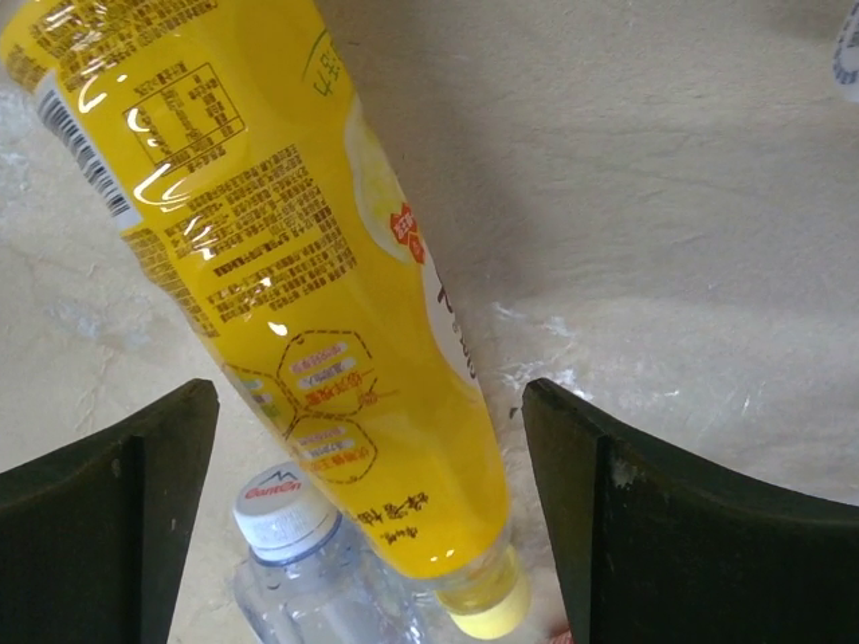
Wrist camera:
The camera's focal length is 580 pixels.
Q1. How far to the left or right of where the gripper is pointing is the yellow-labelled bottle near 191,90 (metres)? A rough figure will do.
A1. left by 0.03 m

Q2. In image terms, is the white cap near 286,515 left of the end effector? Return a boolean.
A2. true

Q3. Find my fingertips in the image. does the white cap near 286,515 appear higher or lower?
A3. lower

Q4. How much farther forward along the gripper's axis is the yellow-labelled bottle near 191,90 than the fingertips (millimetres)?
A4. 22 mm

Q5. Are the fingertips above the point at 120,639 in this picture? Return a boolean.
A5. true

